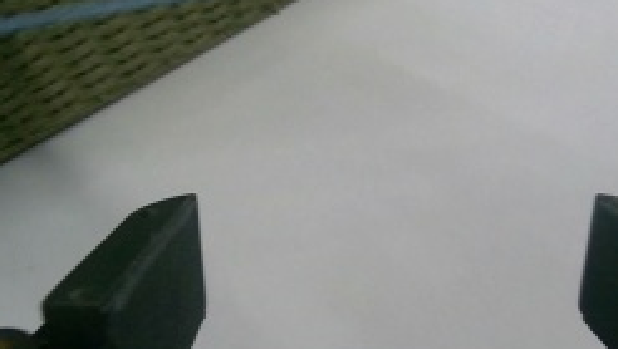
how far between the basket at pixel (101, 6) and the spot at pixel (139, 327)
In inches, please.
13.5 inches
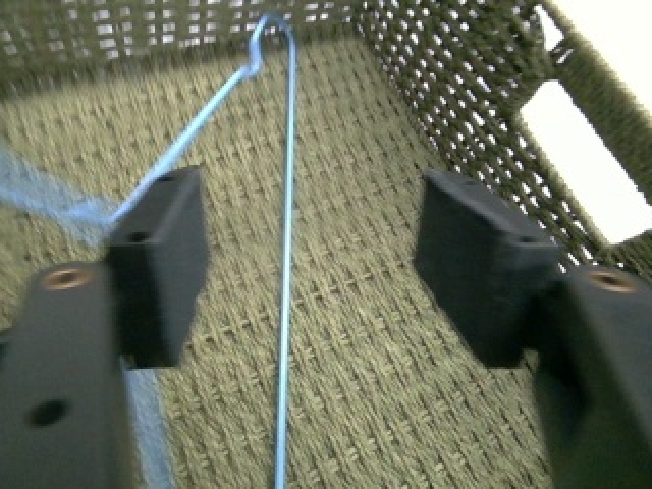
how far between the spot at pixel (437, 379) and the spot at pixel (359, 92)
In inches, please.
7.5 inches
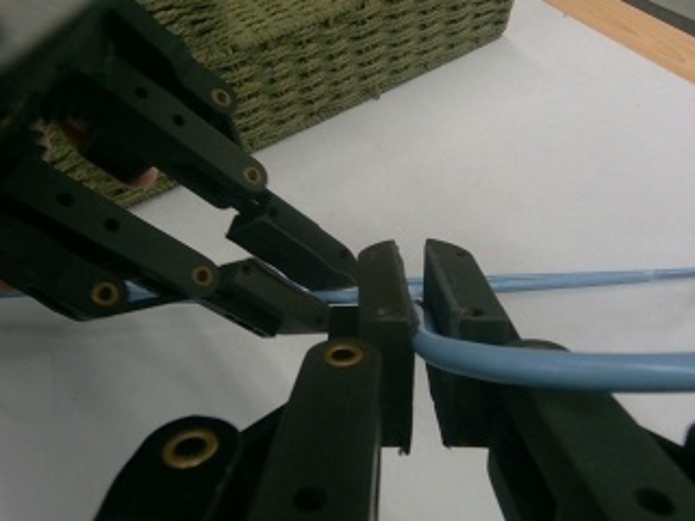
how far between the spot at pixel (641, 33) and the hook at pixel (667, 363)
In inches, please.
18.6 inches
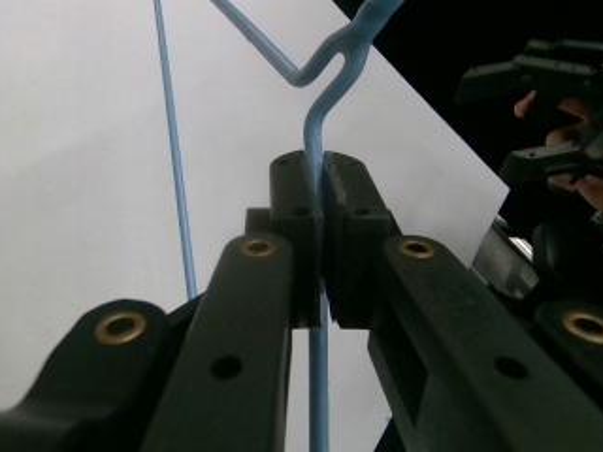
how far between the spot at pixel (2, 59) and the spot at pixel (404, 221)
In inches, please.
14.9 inches
